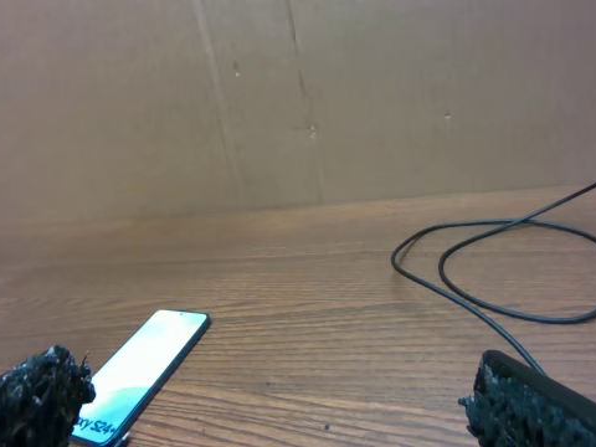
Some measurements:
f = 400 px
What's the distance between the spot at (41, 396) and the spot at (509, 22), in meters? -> It comes to 0.583 meters.
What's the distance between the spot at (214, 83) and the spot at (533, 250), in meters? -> It comes to 0.486 meters.
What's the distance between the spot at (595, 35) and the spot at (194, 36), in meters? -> It comes to 0.516 meters.
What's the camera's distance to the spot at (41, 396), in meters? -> I'd say 0.076 meters.
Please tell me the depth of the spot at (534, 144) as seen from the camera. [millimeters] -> 540 millimeters, roughly.
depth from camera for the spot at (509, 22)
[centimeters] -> The camera is 49.0 centimeters from the spot at (509, 22).
